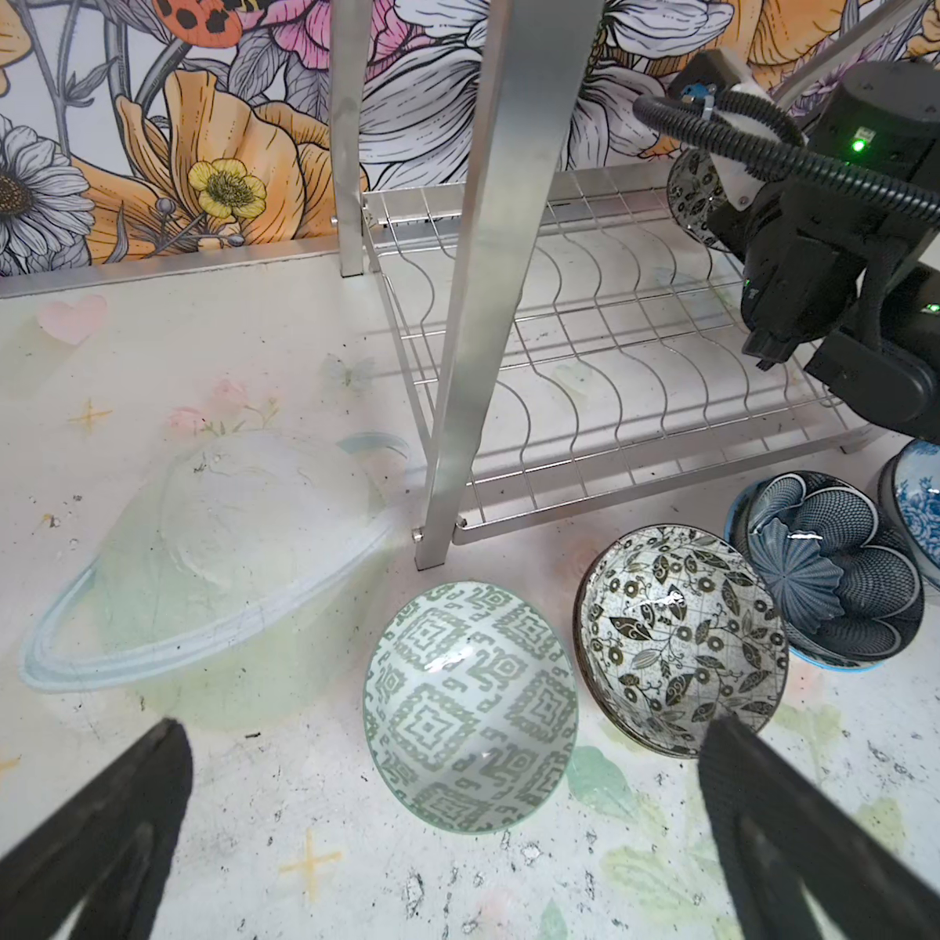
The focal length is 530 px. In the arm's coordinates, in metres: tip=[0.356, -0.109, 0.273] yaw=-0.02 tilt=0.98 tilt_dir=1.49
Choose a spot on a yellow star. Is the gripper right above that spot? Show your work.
Yellow star: at (310, 862)
Where the gripper would land: (408, 768)
Error right in the picture ≈ -0.052 m
Error up in the picture ≈ -0.042 m
Picture right, in the arm's axes = (cos(yaw), sin(yaw)) = (cos(-0.02), sin(-0.02)) = (1.000, -0.020)
Picture up, in the arm's axes = (-sin(yaw), cos(yaw)) = (0.020, 1.000)
Move = error right × picture right + error up × picture up = -0.052 × (1.000, -0.020) + (-0.042) × (0.020, 1.000) = (-0.053, -0.041) m
Goal = tip + move = (0.356, -0.109) + (-0.053, -0.041) = (0.303, -0.150) m
Distance to move = √((-0.053)² + (-0.041)²) = 0.067 m
Lined up (within 0.02 m)? 0.067 ≥ 0.02, so no
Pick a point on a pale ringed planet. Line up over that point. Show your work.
Pale ringed planet: at (204, 570)
Where the gripper would land: (408, 768)
Error right in the picture ≈ -0.140 m
Error up in the picture ≈ 0.111 m
Picture right, in the arm's axes = (cos(yaw), sin(yaw)) = (cos(-0.02), sin(-0.02)) = (1.000, -0.020)
Picture up, in the arm's axes = (-sin(yaw), cos(yaw)) = (0.020, 1.000)
Move = error right × picture right + error up × picture up = -0.140 × (1.000, -0.020) + 0.111 × (0.020, 1.000) = (-0.138, 0.114) m
Goal = tip + move = (0.356, -0.109) + (-0.138, 0.114) = (0.218, 0.005) m
Distance to move = √((-0.138)² + 0.114²) = 0.179 m
Lined up already (within 0.02 m)? 0.179 ≥ 0.02, so no
